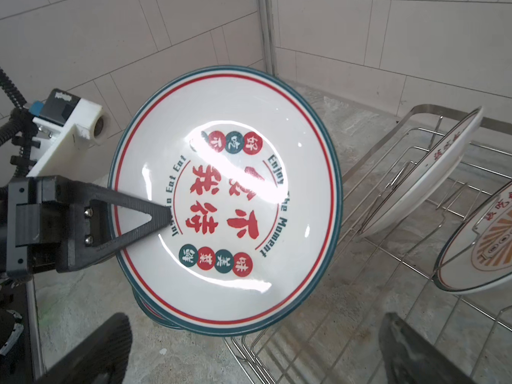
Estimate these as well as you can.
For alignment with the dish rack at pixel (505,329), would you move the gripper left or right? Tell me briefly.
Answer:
Right for the dish rack.
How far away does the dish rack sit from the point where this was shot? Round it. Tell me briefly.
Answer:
Depth: 27cm.
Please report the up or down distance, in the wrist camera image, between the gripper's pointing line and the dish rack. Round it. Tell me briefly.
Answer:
Go 16cm down.
